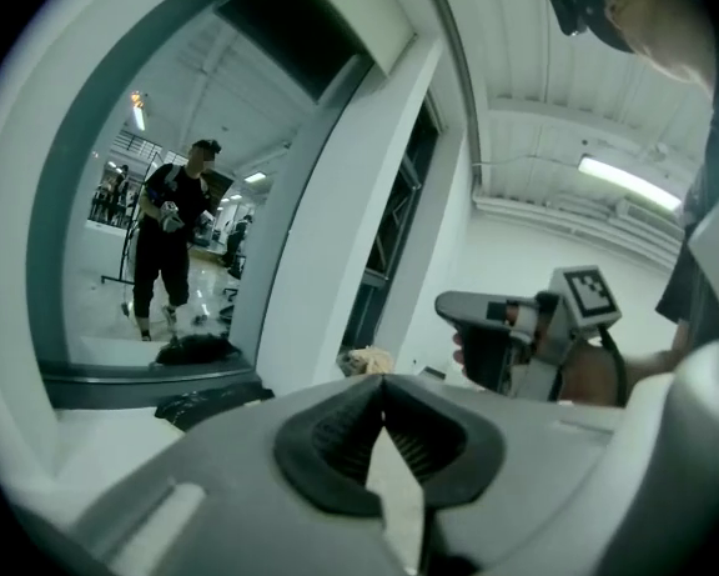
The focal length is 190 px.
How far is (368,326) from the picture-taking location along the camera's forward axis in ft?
4.497

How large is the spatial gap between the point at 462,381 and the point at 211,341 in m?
2.134

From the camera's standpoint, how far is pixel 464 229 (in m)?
2.171

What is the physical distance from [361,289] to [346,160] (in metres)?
0.951

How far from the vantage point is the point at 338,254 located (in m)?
0.567

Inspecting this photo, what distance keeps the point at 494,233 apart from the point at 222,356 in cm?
311.3

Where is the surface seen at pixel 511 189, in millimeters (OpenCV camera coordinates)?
(2007, -1322, 1872)

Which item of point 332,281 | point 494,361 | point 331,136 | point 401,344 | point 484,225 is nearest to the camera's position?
point 494,361

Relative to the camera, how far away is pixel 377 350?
1222 millimetres

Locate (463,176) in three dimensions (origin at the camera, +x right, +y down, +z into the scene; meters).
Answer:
(0.965, -1.047, 1.445)

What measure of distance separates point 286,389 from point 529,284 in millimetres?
2842

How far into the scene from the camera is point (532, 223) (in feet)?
6.119

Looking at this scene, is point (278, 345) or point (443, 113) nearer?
point (278, 345)

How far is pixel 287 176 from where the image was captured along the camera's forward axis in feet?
2.677

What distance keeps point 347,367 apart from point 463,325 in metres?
0.984

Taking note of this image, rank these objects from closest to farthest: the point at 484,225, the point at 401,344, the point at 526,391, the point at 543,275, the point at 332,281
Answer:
1. the point at 526,391
2. the point at 332,281
3. the point at 401,344
4. the point at 543,275
5. the point at 484,225

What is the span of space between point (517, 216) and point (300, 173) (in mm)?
2701

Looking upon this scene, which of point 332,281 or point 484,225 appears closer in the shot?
point 332,281

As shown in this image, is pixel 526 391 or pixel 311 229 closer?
pixel 526 391

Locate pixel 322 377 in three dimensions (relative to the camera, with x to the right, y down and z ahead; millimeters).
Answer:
(-129, 308, 608)

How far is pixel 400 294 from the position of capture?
1.282 m

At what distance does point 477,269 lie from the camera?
7.542 feet

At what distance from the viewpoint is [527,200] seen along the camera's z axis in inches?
74.37
